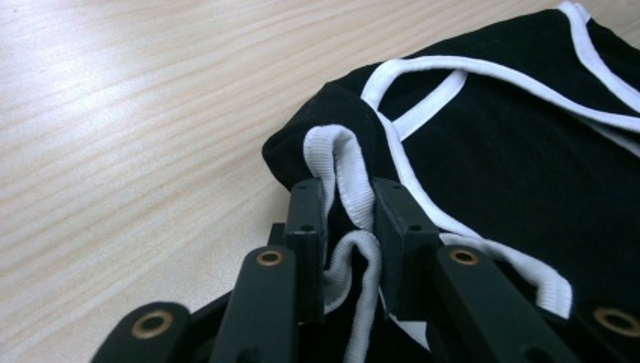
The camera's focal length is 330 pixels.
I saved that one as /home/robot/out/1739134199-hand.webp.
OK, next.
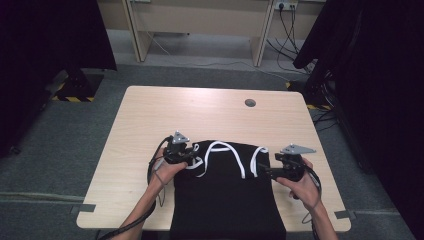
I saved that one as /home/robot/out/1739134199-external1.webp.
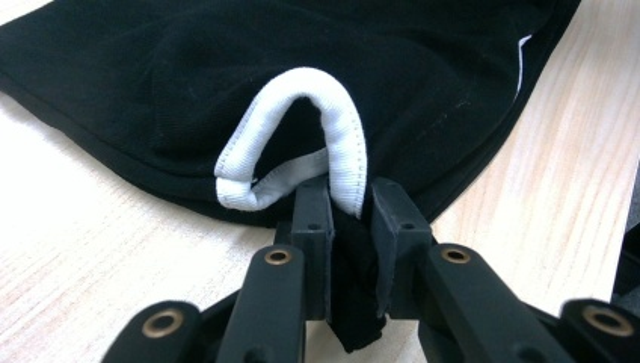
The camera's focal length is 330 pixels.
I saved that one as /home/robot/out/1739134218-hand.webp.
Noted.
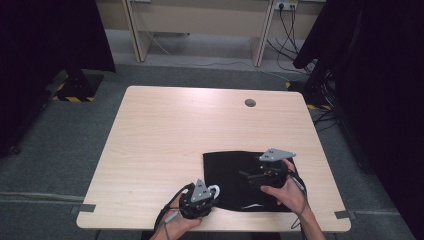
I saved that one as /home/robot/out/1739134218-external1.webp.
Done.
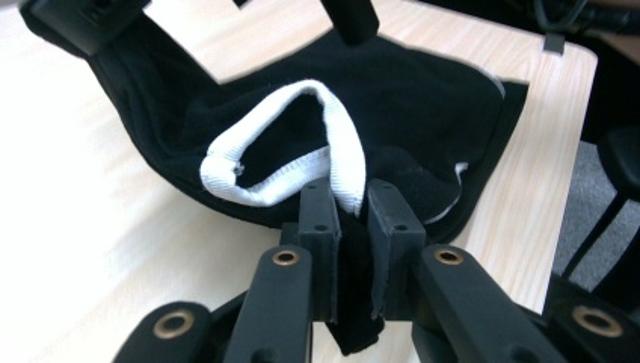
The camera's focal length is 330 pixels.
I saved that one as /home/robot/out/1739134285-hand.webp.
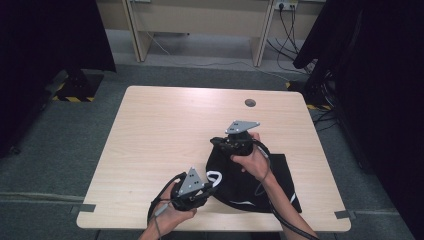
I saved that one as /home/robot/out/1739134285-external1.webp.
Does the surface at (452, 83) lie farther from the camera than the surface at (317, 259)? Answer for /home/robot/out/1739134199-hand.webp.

Yes.

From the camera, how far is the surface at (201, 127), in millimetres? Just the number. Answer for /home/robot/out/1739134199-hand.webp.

157

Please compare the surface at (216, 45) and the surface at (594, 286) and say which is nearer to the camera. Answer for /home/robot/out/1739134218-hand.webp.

surface at (594, 286)

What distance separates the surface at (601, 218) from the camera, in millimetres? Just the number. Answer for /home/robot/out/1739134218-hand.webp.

134

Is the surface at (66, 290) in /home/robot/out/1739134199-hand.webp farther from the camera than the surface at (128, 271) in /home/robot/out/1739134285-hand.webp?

No.

